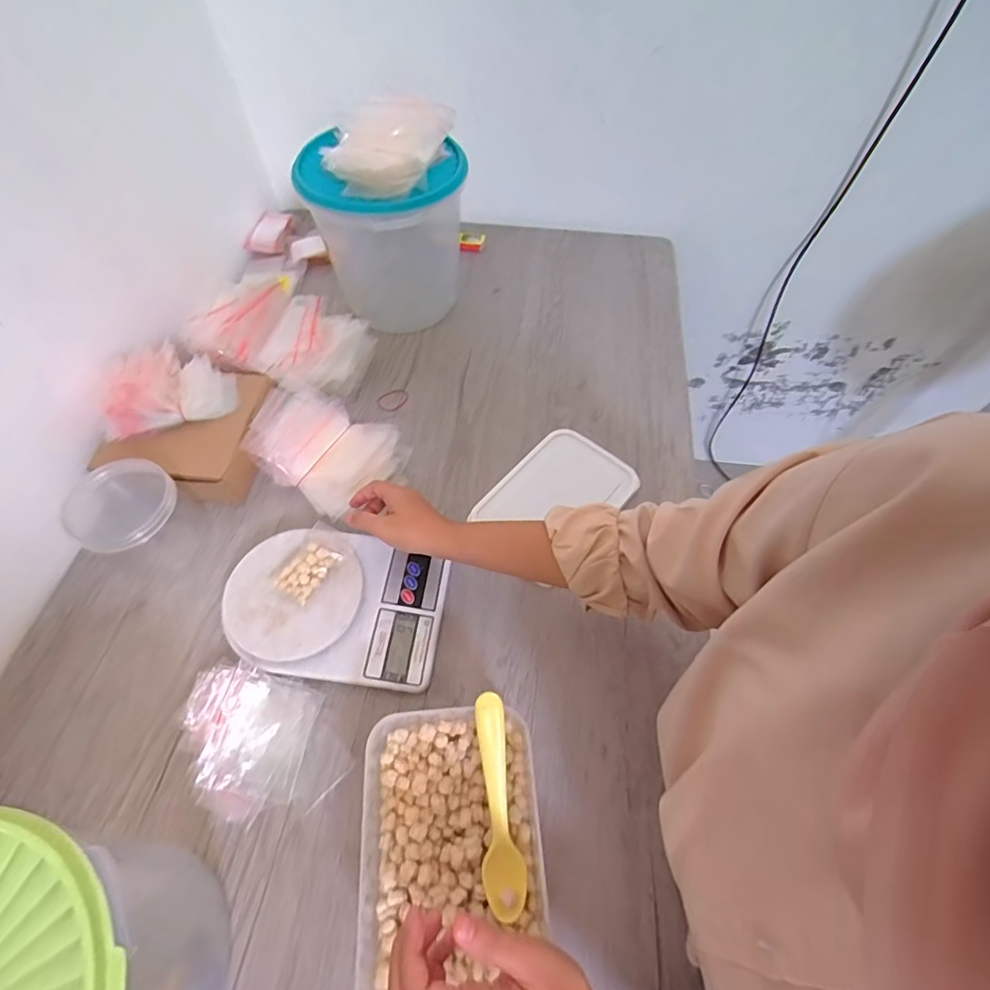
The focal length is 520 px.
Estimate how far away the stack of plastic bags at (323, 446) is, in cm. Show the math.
Edges: (272, 390), (391, 477)
Real span parallel to the image plane ≈ 17.3 cm
Apparent span = √((391 − 272)² + (477 − 390)²) = 147 px
Distance from the camera = focal length × real span ÷ apparent span = 520 × 17.3 ÷ 147 = 61.2 cm
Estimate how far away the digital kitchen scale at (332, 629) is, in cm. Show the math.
Edges: (224, 585), (441, 625)
Real span parallel to the image plane ≈ 21.7 cm
Apparent span = √((441 − 224)² + (625 − 585)²) = 221 px
Distance from the camera = focal length × real span ÷ apparent span = 520 × 21.7 ÷ 221 = 51.1 cm
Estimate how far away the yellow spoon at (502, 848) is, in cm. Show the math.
Edges: (496, 694), (506, 924)
Real span parallel to the image plane ≈ 17.2 cm
Apparent span = √((506 − 496)² + (924 − 694)²) = 230 px
Distance from the camera = focal length × real span ÷ apparent span = 520 × 17.2 ÷ 230 = 38.9 cm
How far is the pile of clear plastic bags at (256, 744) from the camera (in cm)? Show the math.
Edges: (182, 744), (344, 744)
Real span parallel to the image plane ≈ 14.1 cm
Apparent span = 344 − 182 = 162 px
Distance from the camera = focal length × real span ÷ apparent span = 520 × 14.1 ÷ 162 = 45.3 cm
